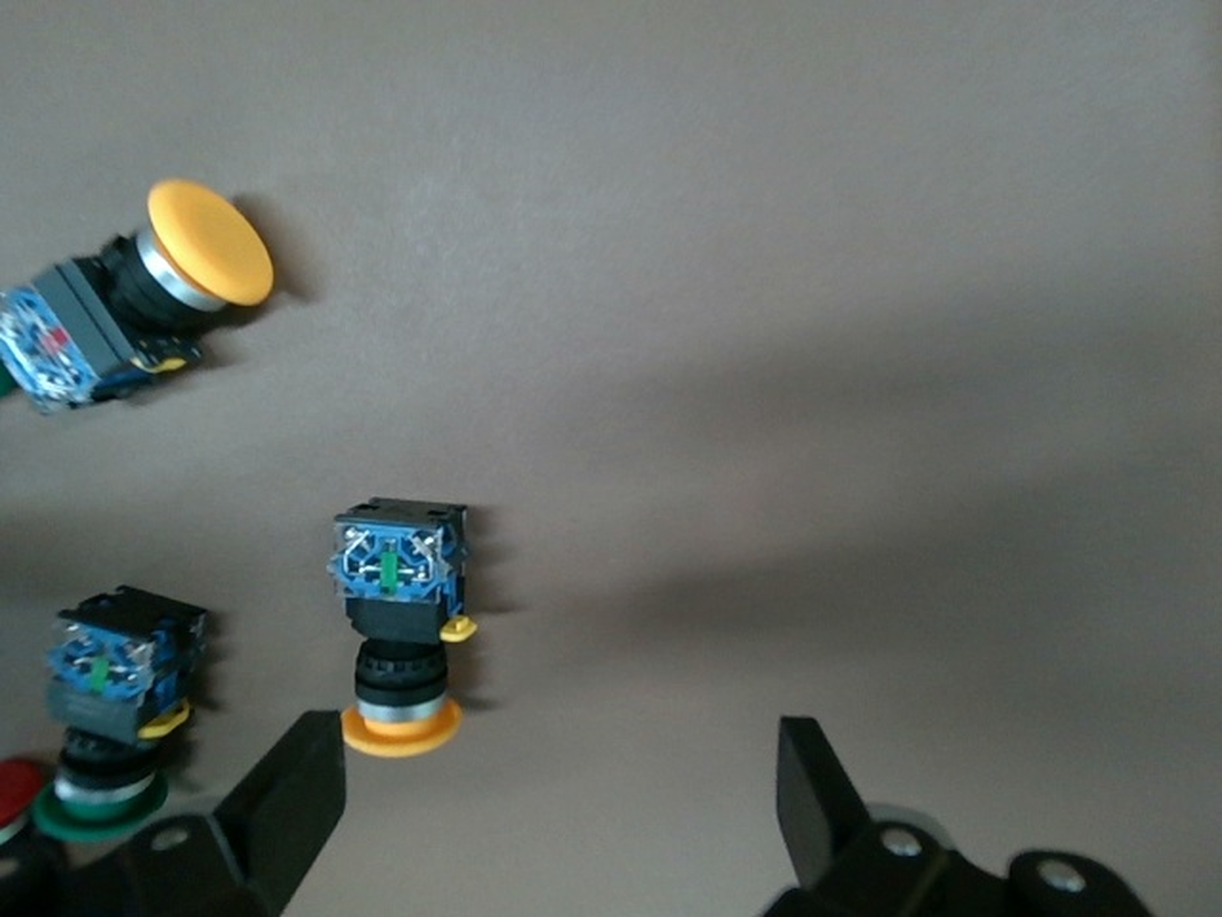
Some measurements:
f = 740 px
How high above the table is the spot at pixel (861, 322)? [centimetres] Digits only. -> 0.0
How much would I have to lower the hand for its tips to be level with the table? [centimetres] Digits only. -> 8.5
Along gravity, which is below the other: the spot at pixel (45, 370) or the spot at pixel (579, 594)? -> spot at pixel (579, 594)
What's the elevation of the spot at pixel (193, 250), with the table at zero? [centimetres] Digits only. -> 3.3
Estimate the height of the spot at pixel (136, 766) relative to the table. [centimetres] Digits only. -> 2.3
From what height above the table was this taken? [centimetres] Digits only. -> 23.1
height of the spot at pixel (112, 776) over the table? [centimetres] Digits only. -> 2.8
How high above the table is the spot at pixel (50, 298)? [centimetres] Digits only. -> 3.1
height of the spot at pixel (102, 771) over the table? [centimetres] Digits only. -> 2.9
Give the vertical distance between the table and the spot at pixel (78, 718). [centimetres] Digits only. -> 2.9
